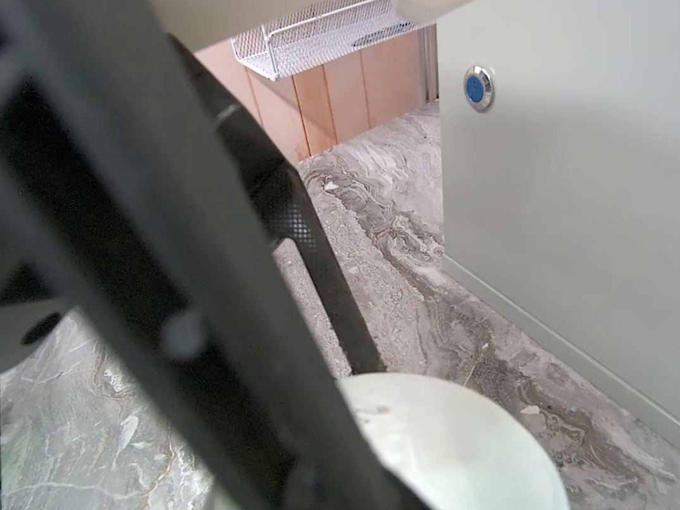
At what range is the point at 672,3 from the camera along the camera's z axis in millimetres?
167

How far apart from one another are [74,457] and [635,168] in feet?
1.370

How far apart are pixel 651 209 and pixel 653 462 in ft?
0.496

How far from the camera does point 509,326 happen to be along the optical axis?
1.129ft

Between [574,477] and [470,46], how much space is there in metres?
0.263

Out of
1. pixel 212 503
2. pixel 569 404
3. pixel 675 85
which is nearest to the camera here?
pixel 212 503

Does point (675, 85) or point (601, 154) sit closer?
point (675, 85)

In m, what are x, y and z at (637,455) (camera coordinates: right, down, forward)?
(0.189, 0.120, 0.245)

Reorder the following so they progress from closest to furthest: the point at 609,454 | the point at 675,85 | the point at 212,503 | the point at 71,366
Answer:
the point at 212,503, the point at 675,85, the point at 609,454, the point at 71,366

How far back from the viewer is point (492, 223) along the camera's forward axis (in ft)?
1.053

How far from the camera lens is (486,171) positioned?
0.999 feet

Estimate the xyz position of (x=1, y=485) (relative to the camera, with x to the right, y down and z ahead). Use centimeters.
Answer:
(-24.8, 16.2, 33.1)

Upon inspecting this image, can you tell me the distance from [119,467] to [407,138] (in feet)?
1.739

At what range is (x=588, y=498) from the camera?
0.234m

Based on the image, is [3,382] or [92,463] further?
[3,382]

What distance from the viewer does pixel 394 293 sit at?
0.403 meters

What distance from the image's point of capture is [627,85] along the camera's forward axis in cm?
19.4

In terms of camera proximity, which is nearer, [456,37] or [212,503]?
[212,503]

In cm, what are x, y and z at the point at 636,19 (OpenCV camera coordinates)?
(13.1, -9.7, 18.1)

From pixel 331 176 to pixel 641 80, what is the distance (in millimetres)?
449

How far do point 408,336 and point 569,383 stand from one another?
13.0cm

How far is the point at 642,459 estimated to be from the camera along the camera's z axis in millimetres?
243

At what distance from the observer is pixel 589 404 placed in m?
0.278
